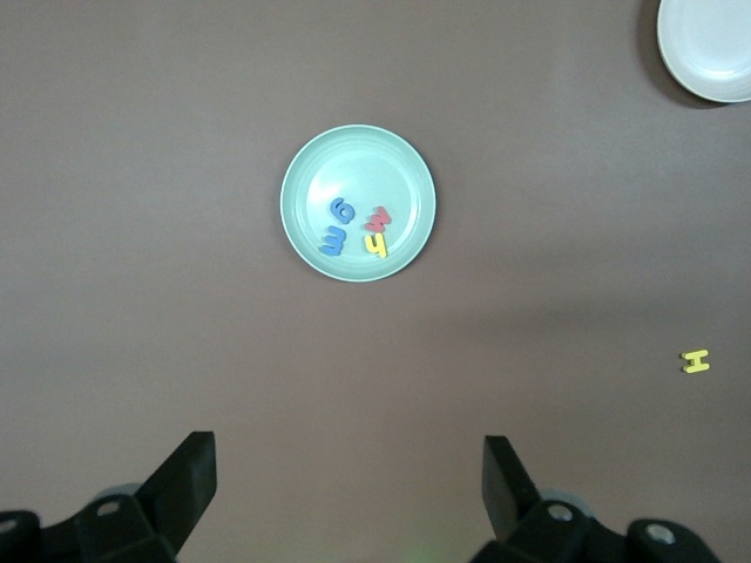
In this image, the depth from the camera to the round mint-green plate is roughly 59.7 cm.
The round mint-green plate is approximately 19.7 cm in width.
